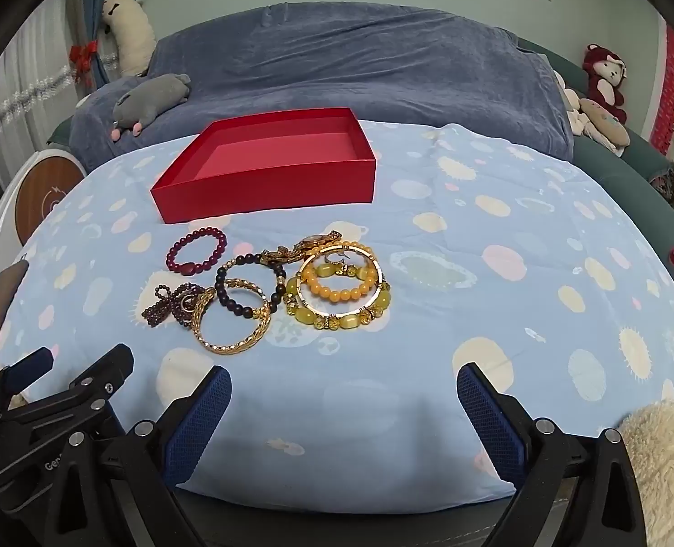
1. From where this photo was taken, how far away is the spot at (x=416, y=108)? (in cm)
Estimated at 84.2 cm.
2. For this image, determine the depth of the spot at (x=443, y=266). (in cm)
I'd say 22.5 cm.
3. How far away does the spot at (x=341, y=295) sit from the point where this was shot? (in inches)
The camera is 7.8 in from the spot at (x=341, y=295).
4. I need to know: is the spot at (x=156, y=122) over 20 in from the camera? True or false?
True.
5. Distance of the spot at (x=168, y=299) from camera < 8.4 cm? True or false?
False.
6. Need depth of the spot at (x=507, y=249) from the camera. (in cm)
Close to 24.1 cm.
